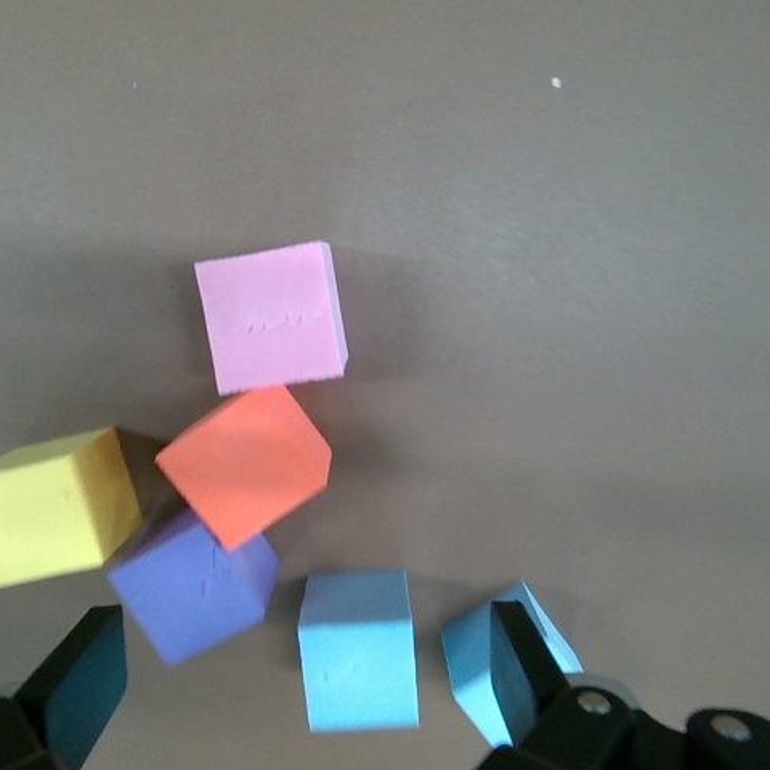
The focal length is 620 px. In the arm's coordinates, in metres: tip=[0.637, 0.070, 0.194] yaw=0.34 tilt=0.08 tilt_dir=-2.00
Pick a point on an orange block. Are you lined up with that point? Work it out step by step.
Orange block: at (254, 457)
Spot straight below the gripper: (346, 432)
Offset right in the picture ≈ -0.042 m
Offset up in the picture ≈ 0.001 m
Picture right, in the arm's axes = (cos(yaw), sin(yaw)) = (cos(0.34), sin(0.34)) = (0.943, 0.333)
Picture up, in the arm's axes = (-sin(yaw), cos(yaw)) = (-0.333, 0.943)
Move = offset right × picture right + offset up × picture up = -0.042 × (0.943, 0.333) + 0.001 × (-0.333, 0.943) = (-0.040, -0.013) m
New position = tip + move = (0.637, 0.070) + (-0.040, -0.013) = (0.597, 0.057) m
Distance to move = √((-0.040)² + (-0.013)²) = 0.042 m
Lined up (within 0.02 m)? 0.042 ≥ 0.02, so no
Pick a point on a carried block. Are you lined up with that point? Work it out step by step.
Carried block: at (50, 506)
Spot straight below the gripper: (346, 432)
Offset right in the picture ≈ -0.145 m
Offset up in the picture ≈ -0.024 m
Picture right, in the arm's axes = (cos(yaw), sin(yaw)) = (cos(0.34), sin(0.34)) = (0.943, 0.333)
Picture up, in the arm's axes = (-sin(yaw), cos(yaw)) = (-0.333, 0.943)
Move = offset right × picture right + offset up × picture up = -0.145 × (0.943, 0.333) + (-0.024) × (-0.333, 0.943) = (-0.129, -0.071) m
New position = tip + move = (0.637, 0.070) + (-0.129, -0.071) = (0.508, -0.001) m
Distance to move = √((-0.129)² + (-0.071)²) = 0.147 m
Lined up (within 0.02 m)? 0.147 ≥ 0.02, so no
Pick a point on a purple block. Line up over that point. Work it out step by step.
Purple block: at (193, 592)
Spot straight below the gripper: (346, 432)
Offset right in the picture ≈ -0.076 m
Offset up in the picture ≈ -0.072 m
Picture right, in the arm's axes = (cos(yaw), sin(yaw)) = (cos(0.34), sin(0.34)) = (0.943, 0.333)
Picture up, in the arm's axes = (-sin(yaw), cos(yaw)) = (-0.333, 0.943)
Move = offset right × picture right + offset up × picture up = -0.076 × (0.943, 0.333) + (-0.072) × (-0.333, 0.943) = (-0.048, -0.093) m
New position = tip + move = (0.637, 0.070) + (-0.048, -0.093) = (0.589, -0.023) m
Distance to move = √((-0.048)² + (-0.093)²) = 0.105 m
Lined up to begin with (within 0.02 m)? 0.105 ≥ 0.02, so no
